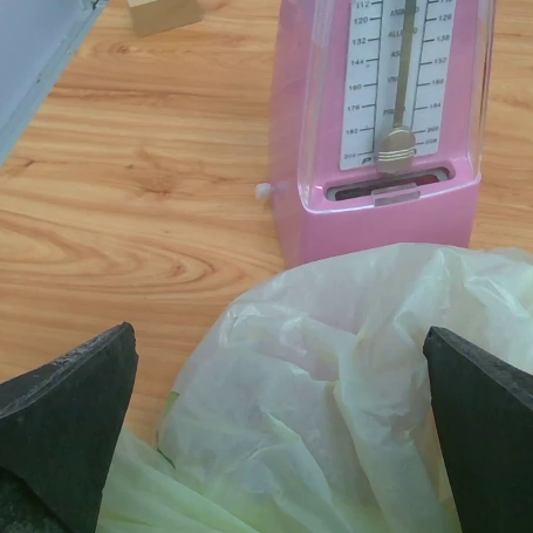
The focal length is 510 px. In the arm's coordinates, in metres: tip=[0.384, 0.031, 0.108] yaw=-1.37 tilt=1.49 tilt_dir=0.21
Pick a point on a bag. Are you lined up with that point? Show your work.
Bag: at (366, 380)
Spot straight below the gripper: (284, 359)
Offset right in the picture: about 0.024 m
Offset up in the picture: about -0.010 m
Picture right, in the arm's axes = (cos(yaw), sin(yaw)) = (cos(-1.37), sin(-1.37)) = (0.199, -0.980)
Picture up, in the arm's axes = (-sin(yaw), cos(yaw)) = (0.980, 0.199)
Move = offset right * picture right + offset up * picture up = 0.024 * (0.199, -0.980) + (-0.010) * (0.980, 0.199) = (-0.005, -0.026) m
New position = tip + move = (0.384, 0.031) + (-0.005, -0.026) = (0.379, 0.005) m
Distance to move = sqrt((-0.005)^2 + (-0.026)^2) = 0.026 m
Lined up (within 0.02 m)? 0.026 >= 0.02, so no
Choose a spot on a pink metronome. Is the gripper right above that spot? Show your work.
Pink metronome: at (389, 122)
Spot straight below the gripper: (284, 359)
Offset right in the picture: about 0.041 m
Offset up in the picture: about 0.091 m
Picture right, in the arm's axes = (cos(yaw), sin(yaw)) = (cos(-1.37), sin(-1.37)) = (0.199, -0.980)
Picture up, in the arm's axes = (-sin(yaw), cos(yaw)) = (0.980, 0.199)
Move = offset right * picture right + offset up * picture up = 0.041 * (0.199, -0.980) + 0.091 * (0.980, 0.199) = (0.097, -0.022) m
New position = tip + move = (0.384, 0.031) + (0.097, -0.022) = (0.481, 0.009) m
Distance to move = sqrt(0.097^2 + (-0.022)^2) = 0.099 m
Lined up (within 0.02 m)? 0.099 >= 0.02, so no
